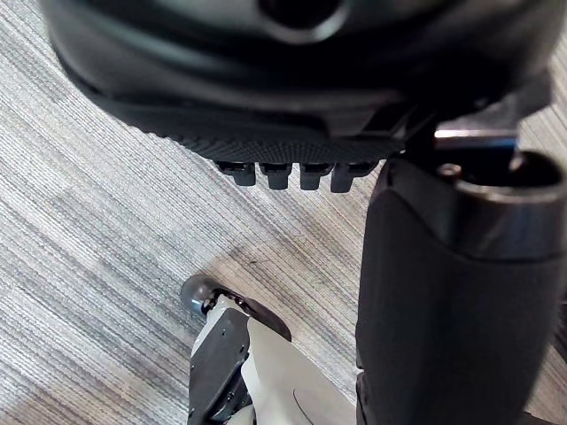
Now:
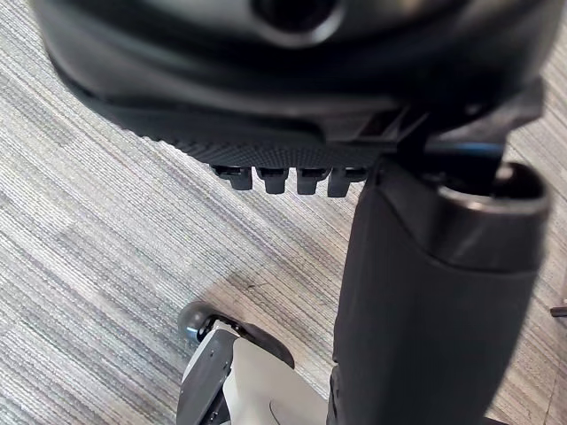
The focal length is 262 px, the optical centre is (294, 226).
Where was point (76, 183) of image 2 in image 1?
[72, 145]
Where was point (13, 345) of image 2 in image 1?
[10, 311]
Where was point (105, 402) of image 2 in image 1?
[107, 369]
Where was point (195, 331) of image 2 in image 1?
[199, 304]
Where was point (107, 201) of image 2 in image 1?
[106, 166]
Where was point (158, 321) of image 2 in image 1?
[160, 292]
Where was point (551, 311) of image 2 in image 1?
hidden
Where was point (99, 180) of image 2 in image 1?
[97, 142]
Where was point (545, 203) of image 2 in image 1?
on the gripper
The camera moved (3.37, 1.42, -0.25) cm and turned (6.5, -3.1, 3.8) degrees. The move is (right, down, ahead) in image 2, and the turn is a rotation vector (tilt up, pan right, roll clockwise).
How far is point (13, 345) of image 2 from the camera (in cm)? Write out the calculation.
Same point in image 1: (10, 311)
Lens distortion: too large to triangulate
Depth by eye ~ 37.9 cm
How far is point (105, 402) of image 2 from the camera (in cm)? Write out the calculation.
Same point in image 1: (107, 369)
Lens distortion: small
Without the rotation = (107, 369) rotated by (-6.5, 3.1, -3.8) degrees = (126, 416)
Disparity in x = 126 - 105 = 21 px
Pixels from centre = 126 - 294 = -168 px
Depth = (focal length * move right - pixels from centre * move ahead) / disparity = (262 * 3.37 - (-168) * (-0.25)) / 21 = (882.94 - 42) / 21 = 840.94 / 21 = 40.0 cm
